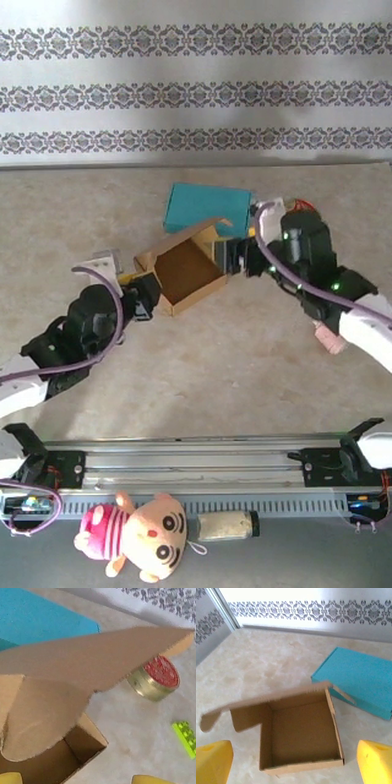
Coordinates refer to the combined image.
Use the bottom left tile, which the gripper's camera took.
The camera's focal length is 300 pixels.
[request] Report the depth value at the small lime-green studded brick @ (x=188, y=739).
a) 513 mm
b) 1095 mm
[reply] a
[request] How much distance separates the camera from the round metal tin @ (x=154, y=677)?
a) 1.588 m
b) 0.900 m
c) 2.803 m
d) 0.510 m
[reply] d
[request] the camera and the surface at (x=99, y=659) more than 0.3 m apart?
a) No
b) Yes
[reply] a
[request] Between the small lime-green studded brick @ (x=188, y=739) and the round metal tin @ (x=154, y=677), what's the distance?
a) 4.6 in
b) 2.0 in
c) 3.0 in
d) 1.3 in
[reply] a
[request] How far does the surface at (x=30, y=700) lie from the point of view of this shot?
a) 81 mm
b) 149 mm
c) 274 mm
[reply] b
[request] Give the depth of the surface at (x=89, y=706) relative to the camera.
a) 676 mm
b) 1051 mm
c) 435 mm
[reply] c
